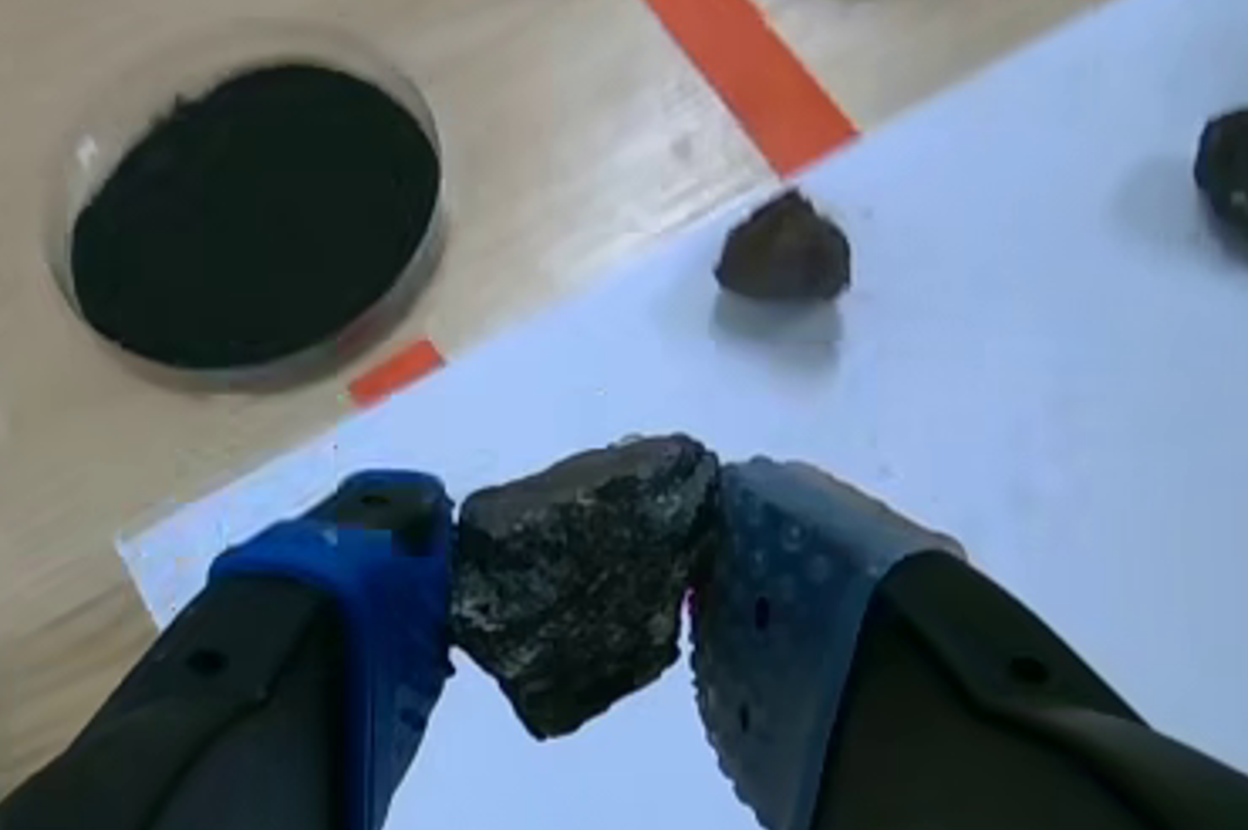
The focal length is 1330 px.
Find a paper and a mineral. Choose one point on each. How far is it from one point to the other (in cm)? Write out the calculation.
Paper: pixel (1121, 470), depth ≈ 25.2 cm
Mineral: pixel (588, 565), depth ≈ 13.0 cm
Difference in the image plane ≈ 11.5 cm
Depth difference = 25.2 − 13.0 = 12.2 cm
Total distance = √(difference in the image plane² + depth difference²) = √(11.5² + 12.2²) = 16.8 cm
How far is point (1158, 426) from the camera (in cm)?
25.4
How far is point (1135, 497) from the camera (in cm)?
25.0
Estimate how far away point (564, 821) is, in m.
0.243
